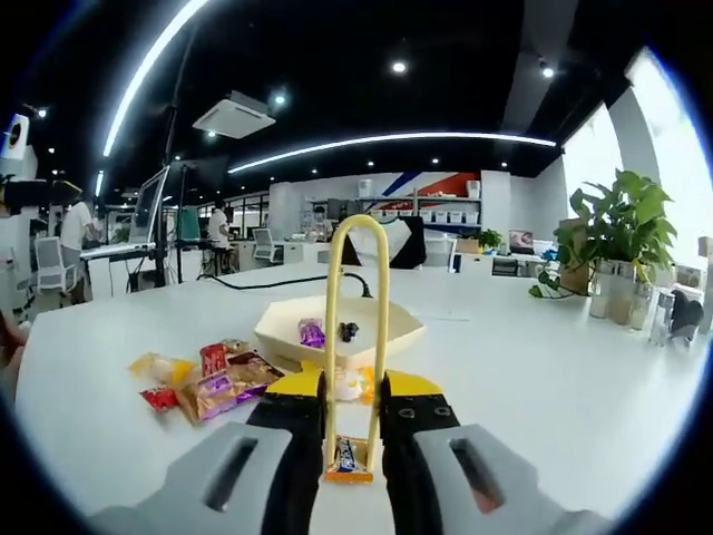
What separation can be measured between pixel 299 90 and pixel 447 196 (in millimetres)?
3525

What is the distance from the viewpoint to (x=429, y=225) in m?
4.669

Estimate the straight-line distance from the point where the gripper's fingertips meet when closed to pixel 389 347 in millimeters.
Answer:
99

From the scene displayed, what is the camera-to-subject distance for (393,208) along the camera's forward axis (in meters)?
5.198

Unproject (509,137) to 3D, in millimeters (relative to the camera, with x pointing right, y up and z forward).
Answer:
(2336, 1928, 2544)

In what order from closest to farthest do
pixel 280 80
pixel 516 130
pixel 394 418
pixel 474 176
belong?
pixel 394 418, pixel 280 80, pixel 516 130, pixel 474 176

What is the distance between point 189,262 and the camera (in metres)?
1.600

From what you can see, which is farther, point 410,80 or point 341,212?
point 341,212

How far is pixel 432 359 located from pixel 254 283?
1.754ft

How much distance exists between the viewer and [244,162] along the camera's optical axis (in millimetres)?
4390

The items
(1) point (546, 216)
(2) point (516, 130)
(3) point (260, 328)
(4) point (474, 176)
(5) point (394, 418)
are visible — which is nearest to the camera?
(5) point (394, 418)

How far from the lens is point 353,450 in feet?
0.335

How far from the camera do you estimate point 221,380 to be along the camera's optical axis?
0.146 meters

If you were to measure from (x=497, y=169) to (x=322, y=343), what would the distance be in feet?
17.804

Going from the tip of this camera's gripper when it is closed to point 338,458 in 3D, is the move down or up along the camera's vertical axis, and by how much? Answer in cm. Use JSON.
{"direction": "down", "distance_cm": 5.2}

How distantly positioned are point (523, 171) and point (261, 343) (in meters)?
5.507

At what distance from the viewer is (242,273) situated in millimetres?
775

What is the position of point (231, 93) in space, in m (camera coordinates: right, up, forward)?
(-1.482, 2.083, 1.945)

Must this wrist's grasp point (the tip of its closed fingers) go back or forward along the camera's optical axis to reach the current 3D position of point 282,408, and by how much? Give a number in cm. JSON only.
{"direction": "back", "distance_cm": 6.0}

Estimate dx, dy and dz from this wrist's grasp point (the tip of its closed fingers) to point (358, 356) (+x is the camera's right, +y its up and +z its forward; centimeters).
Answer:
(-0.8, -2.3, 6.5)

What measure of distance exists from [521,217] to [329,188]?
4.616m

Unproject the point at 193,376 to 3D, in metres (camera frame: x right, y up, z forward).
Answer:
(-0.146, -0.100, 0.158)

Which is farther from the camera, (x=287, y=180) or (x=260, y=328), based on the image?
(x=287, y=180)

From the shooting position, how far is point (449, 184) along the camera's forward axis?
186.76 inches

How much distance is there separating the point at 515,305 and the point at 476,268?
221.7 cm

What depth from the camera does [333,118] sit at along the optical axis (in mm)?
3310
